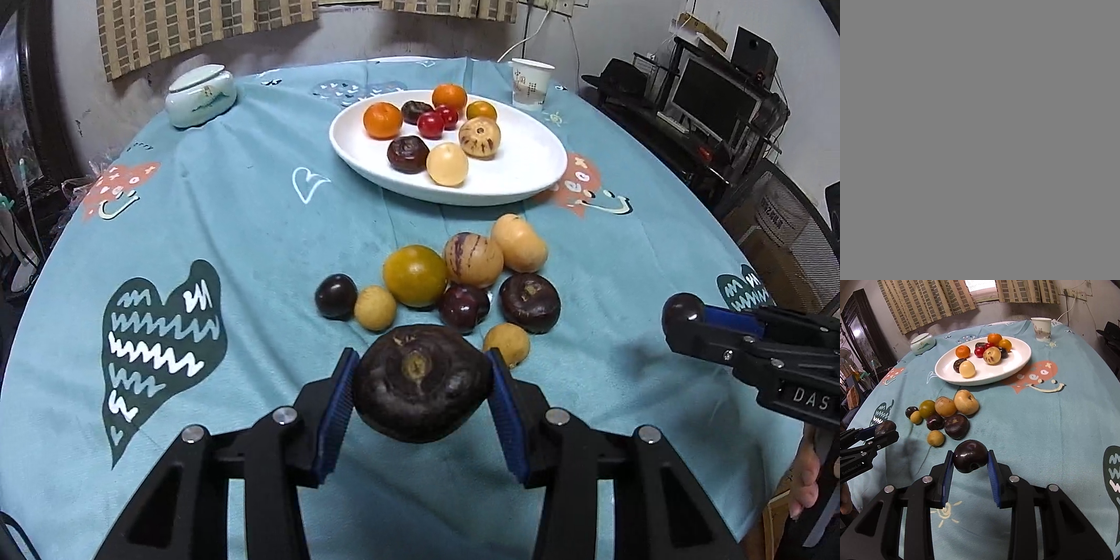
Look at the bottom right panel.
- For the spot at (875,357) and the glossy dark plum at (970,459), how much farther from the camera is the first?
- 1055 millimetres
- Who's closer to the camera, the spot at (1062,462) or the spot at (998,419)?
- the spot at (1062,462)
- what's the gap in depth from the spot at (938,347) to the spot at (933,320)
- 349 millimetres
